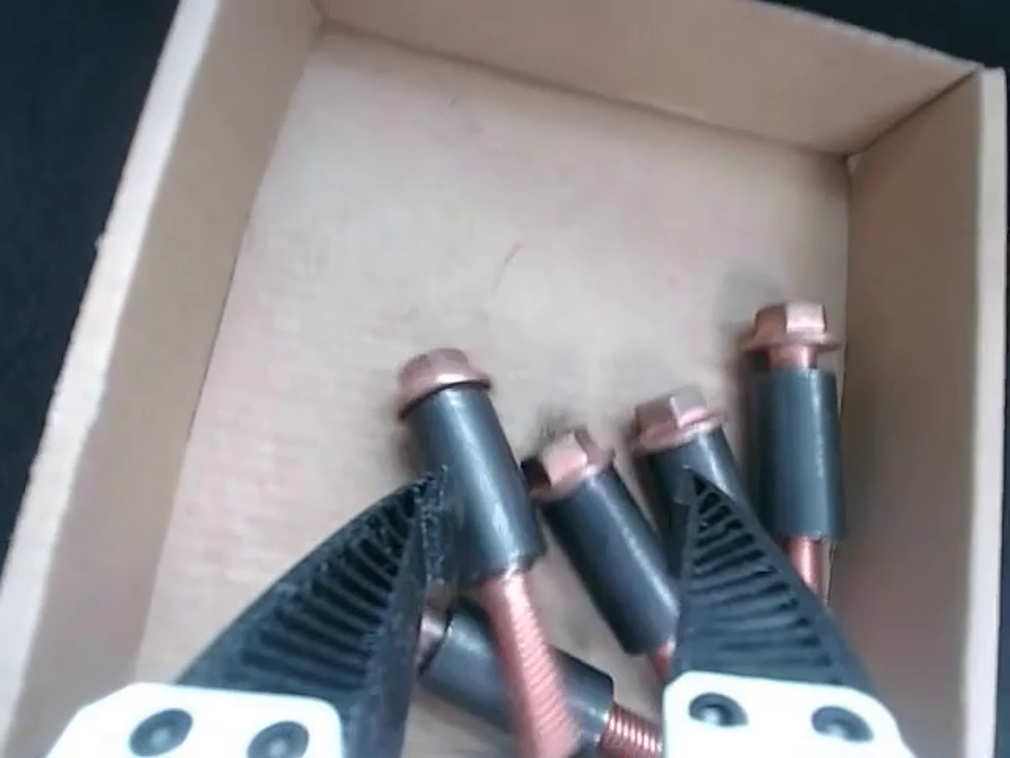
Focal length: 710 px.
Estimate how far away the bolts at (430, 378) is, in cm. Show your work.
Actual span: about 1.6 cm
Edge pixels: (400, 389), (471, 364)
Span in pixels = sqrt((471 - 400)^2 + (389 - 364)^2) = 75 px
Depth = focal length * actual span / span in pixels = 710 * 1.6 / 75 = 15.1 cm
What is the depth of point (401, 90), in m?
0.19
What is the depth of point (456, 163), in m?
0.18
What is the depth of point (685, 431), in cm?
16.2
